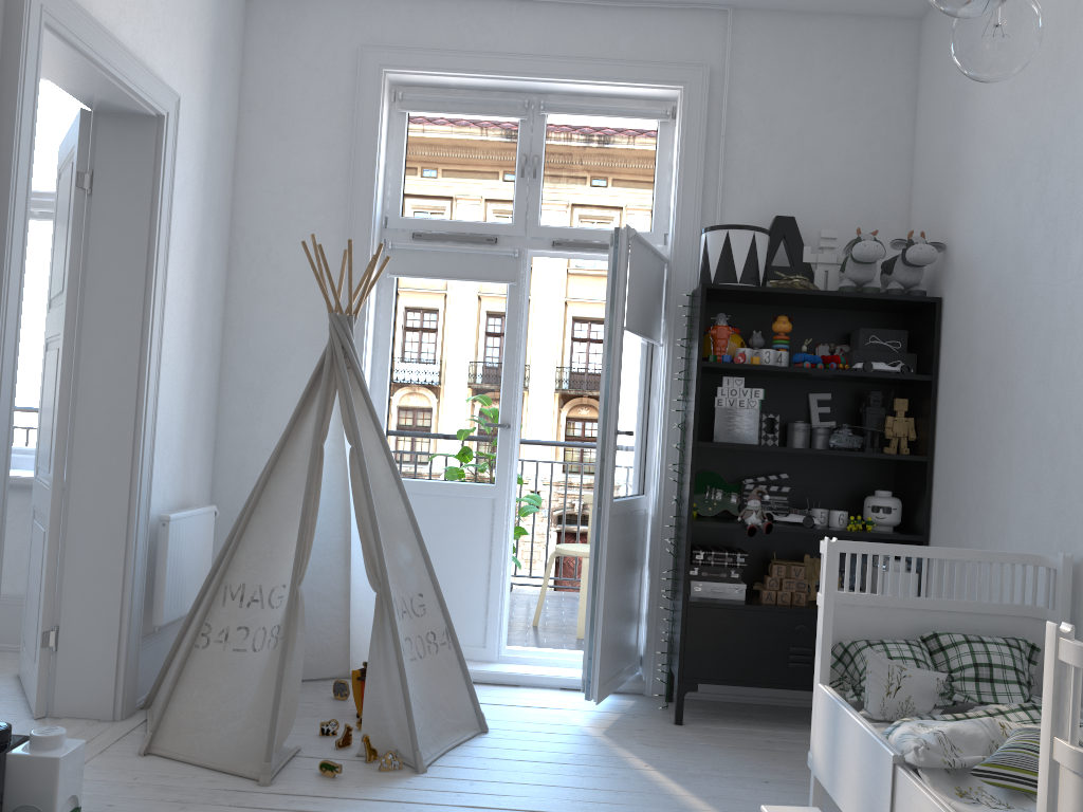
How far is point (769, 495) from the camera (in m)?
3.786
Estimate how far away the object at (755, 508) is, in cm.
354.5
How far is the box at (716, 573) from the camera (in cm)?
373.0
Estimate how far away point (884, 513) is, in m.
3.625
